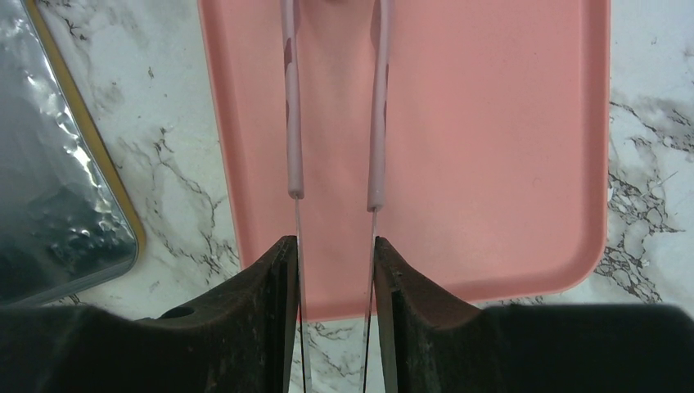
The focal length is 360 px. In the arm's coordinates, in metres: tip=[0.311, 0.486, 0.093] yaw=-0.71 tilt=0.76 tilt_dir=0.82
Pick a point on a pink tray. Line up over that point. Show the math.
Pink tray: pixel (493, 214)
Going straight down, the gripper lands at: (337, 216)
Error right in the image ≈ 0.097 m
Error up in the image ≈ -0.001 m
Image right, in the arm's axes = (cos(yaw), sin(yaw)) = (cos(-0.71), sin(-0.71)) = (0.758, -0.652)
Image up, in the arm's axes = (-sin(yaw), cos(yaw)) = (0.652, 0.758)
Move = error right * image right + error up * image up = 0.097 * (0.758, -0.652) + (-0.001) * (0.652, 0.758) = (0.073, -0.064) m
Goal = tip + move = (0.311, 0.486) + (0.073, -0.064) = (0.384, 0.422) m
Distance to move = sqrt(0.073^2 + (-0.064)^2) = 0.097 m
Already lined up (within 0.02 m)? 0.097 >= 0.02, so no
